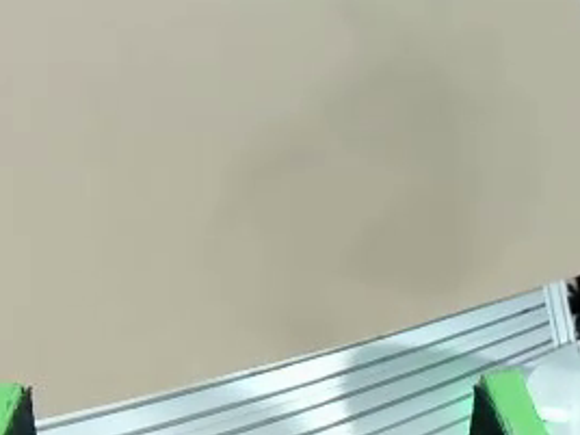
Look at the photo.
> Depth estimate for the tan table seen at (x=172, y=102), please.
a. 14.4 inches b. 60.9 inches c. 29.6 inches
c.
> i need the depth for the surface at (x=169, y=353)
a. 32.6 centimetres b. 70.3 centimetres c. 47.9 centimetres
b.
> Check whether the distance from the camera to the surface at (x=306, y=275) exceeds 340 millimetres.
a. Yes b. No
a.
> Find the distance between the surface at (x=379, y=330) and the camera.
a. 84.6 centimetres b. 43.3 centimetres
a.
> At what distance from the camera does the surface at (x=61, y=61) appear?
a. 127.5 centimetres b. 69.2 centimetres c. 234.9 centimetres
b.
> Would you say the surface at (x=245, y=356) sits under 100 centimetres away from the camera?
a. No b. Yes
b.
